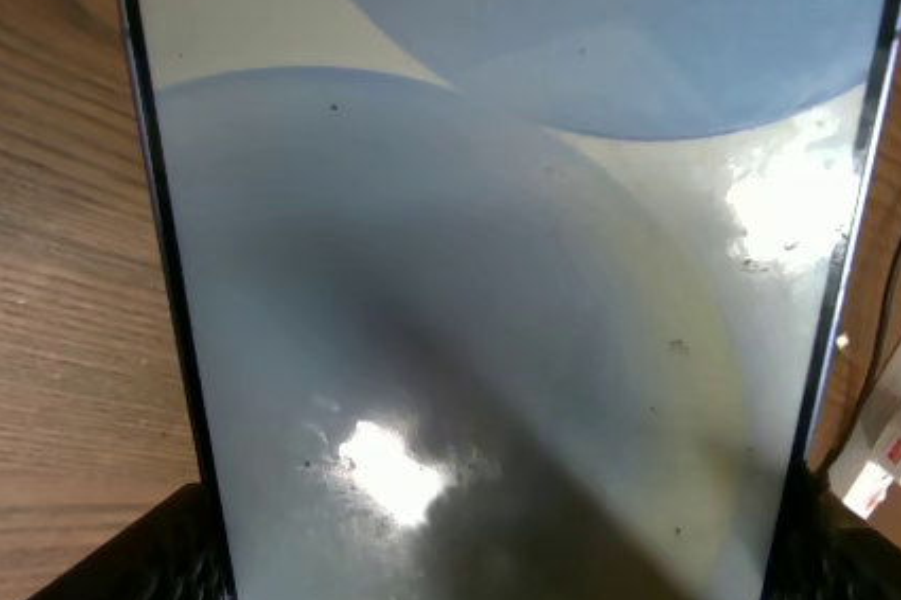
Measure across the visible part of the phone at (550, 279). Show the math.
Physical size ≈ 7.6 cm
Edges: (168, 279), (846, 279)
Size in pixels = 846 - 168 = 678 px
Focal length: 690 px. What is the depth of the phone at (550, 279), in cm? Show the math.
Depth = focal length × physical size / size in pixels = 690 × 7.6 / 678 = 7.7 cm
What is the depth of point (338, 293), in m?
0.078
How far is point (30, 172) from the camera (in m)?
0.184
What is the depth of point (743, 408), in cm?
8.3
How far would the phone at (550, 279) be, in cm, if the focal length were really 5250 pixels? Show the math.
Depth = focal length × physical size / size in pixels = 5250 × 7.6 / 678 = 58.8 cm
